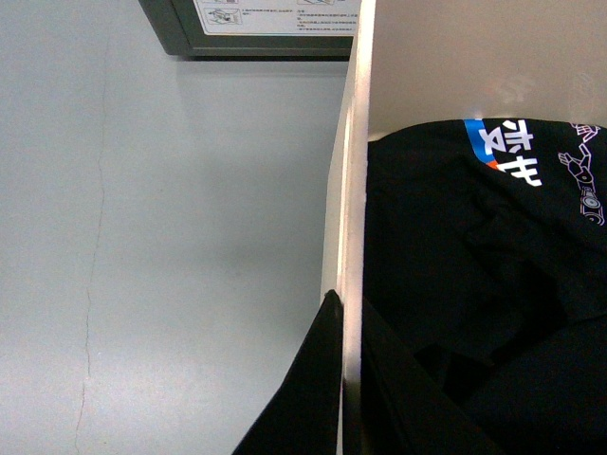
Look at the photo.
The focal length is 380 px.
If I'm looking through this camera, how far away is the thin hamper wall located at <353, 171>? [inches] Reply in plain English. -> The thin hamper wall located at <353, 171> has a depth from the camera of 3.2 inches.
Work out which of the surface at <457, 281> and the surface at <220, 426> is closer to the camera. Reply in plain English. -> When the surface at <457, 281> and the surface at <220, 426> are compared by distance to the camera, the closer is the surface at <457, 281>.
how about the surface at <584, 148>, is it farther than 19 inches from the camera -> no
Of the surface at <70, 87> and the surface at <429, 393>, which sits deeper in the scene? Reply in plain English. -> In terms of distance to the camera, between the surface at <70, 87> and the surface at <429, 393> the larger belongs to the surface at <70, 87>.
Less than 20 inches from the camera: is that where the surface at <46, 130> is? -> yes
